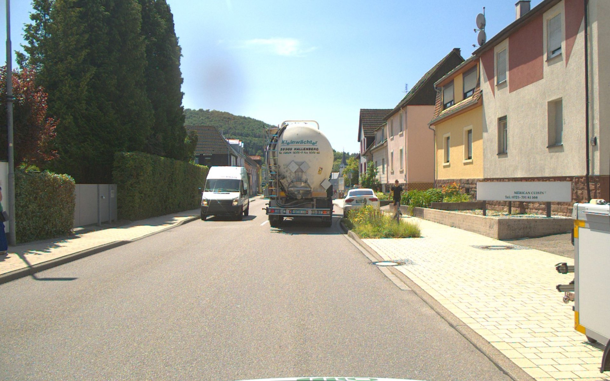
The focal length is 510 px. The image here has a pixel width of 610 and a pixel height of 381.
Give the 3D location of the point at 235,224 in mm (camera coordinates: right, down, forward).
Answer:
(-3121, 1487, 21497)

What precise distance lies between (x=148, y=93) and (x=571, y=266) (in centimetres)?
2631

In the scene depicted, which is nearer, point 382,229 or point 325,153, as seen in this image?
point 382,229

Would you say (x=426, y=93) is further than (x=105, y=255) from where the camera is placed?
Yes

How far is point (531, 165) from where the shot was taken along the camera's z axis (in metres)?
18.5

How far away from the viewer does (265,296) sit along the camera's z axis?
718 centimetres

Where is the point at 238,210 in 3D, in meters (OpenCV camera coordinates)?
(-3.45, 1.09, 24.70)

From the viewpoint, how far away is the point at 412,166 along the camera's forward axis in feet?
129

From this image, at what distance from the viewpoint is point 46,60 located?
2110 cm

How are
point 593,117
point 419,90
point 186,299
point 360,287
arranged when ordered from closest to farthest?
point 186,299 → point 360,287 → point 593,117 → point 419,90

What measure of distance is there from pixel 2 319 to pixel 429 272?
651cm

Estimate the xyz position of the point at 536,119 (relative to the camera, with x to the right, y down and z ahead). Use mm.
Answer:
(7977, -2279, 18078)

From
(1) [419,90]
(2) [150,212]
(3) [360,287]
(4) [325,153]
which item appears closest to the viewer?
(3) [360,287]

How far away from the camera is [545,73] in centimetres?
1734

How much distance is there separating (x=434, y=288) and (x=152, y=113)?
70.3 feet

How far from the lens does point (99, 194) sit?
755 inches

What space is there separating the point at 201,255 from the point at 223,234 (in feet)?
17.4

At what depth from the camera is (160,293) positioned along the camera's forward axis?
24.4 ft

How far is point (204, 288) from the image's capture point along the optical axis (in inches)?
308

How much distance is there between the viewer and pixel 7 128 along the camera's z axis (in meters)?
12.4

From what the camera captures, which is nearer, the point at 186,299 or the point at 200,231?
the point at 186,299

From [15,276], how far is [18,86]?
5.97 metres

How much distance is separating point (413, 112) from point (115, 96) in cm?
2284
